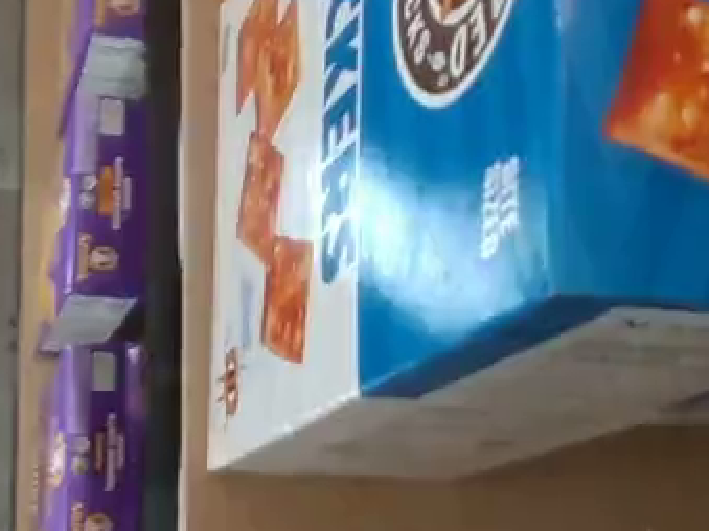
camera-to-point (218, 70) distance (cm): 38.1
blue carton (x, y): (638, 107)
